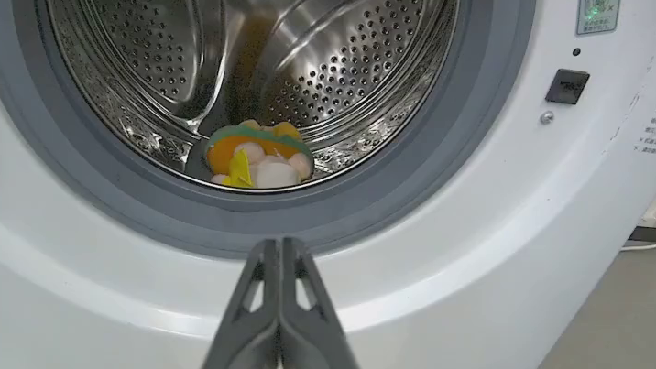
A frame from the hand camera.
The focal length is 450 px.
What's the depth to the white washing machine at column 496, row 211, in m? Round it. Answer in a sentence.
Relative to the camera, the white washing machine at column 496, row 211 sits at a depth of 0.36 m.
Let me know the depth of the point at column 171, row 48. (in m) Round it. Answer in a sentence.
The range from the camera to the point at column 171, row 48 is 0.64 m.
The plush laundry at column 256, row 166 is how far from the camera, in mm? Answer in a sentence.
Along the camera's viewing axis, the plush laundry at column 256, row 166 is 527 mm out.
